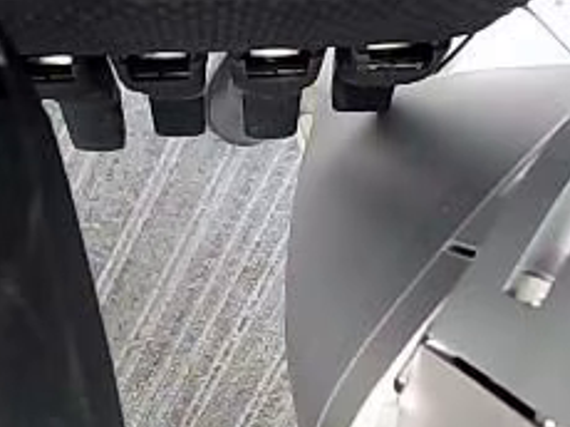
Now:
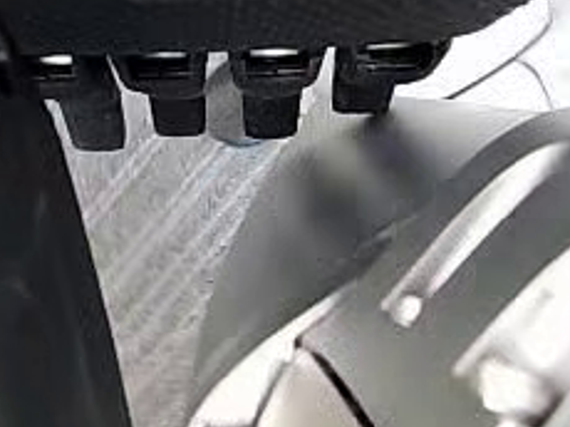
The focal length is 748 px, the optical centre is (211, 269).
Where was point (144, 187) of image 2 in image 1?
[171, 193]
